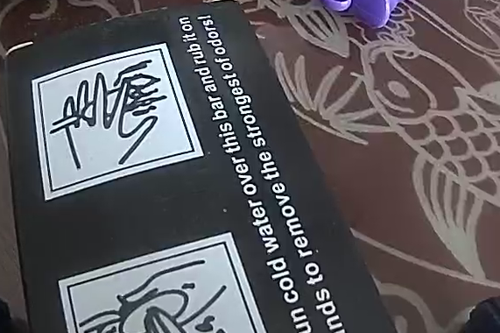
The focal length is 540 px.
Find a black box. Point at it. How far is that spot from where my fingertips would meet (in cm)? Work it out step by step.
Where the fingertips would meet: at (240, 292), depth ≈ 12.9 cm
Black box: at (201, 252), depth ≈ 8.6 cm
Forward = object depth - fingertip depth = 8.6 - 12.9 = -4.3 cm
Right of the fingertips ≈ -0.7 cm
Down from the fingertips ≈ -1.9 cm
Straight-line distance = √(forward² + right² + down²) = √((-4.3)² + (-0.7)² + (-1.9)²) = 4.8 cm
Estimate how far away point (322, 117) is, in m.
0.14
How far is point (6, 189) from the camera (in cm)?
13.1
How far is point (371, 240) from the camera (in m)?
0.12
